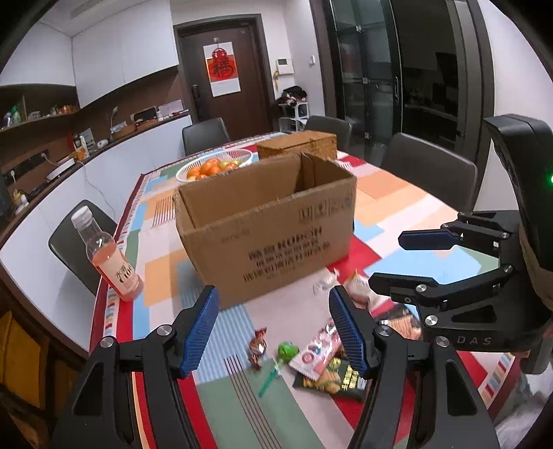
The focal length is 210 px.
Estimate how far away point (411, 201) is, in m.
0.455
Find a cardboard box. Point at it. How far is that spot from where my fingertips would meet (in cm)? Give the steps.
Where the fingertips would meet: pixel (273, 290), depth ~ 13.1 cm
Cardboard box: pixel (258, 226), depth ~ 23.5 cm
Ahead = object depth - fingertip depth = 23.5 - 13.1 = 10.4 cm
Right of the fingertips ~ -1.7 cm
Down from the fingertips ~ -4.4 cm
Total distance = sqrt(ahead**2 + right**2 + down**2) = sqrt(10.4**2 + (-1.7)**2 + (-4.4)**2) = 11.4 cm
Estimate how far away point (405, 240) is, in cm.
16.8
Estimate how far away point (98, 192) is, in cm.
118.5
